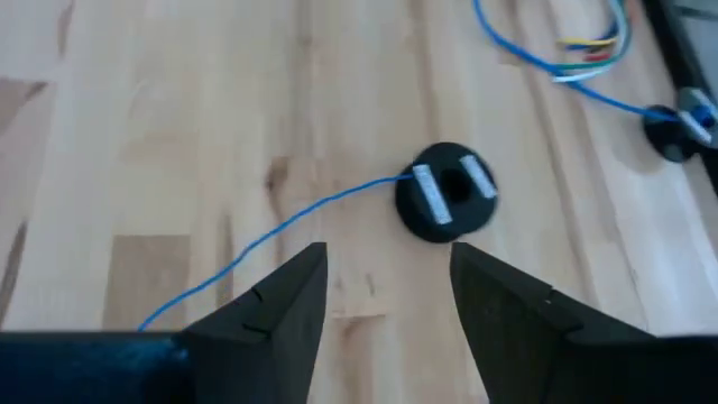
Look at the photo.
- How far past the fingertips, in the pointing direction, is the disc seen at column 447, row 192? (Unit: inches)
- 6.2 inches
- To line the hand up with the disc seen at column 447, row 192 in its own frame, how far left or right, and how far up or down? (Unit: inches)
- 2.2 inches to the right; 1.4 inches down
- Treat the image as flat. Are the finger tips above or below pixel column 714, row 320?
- above
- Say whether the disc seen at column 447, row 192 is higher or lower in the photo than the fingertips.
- higher
